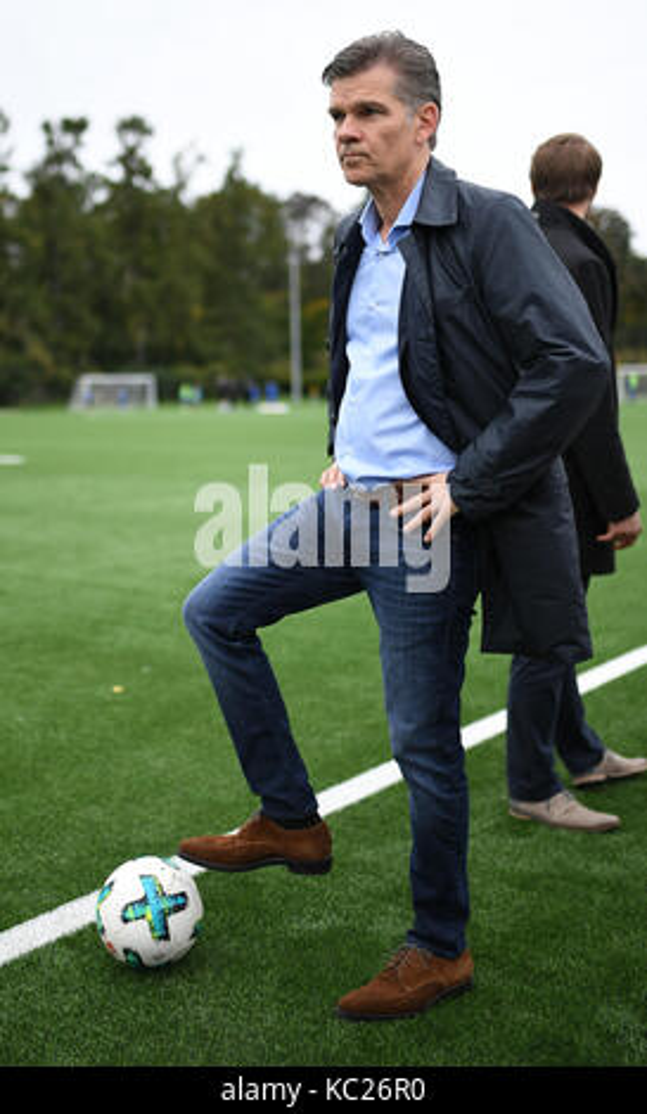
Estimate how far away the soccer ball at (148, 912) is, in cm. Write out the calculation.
Endpoints: (148, 856), (148, 968)
Actual span ≈ 30.5 cm
Span in pixels = 968 - 856 = 112 px
Focal length ≈ 1170 px
Depth = focal length × actual span / span in pixels = 1170 × 30.5 / 112 = 318.6 cm
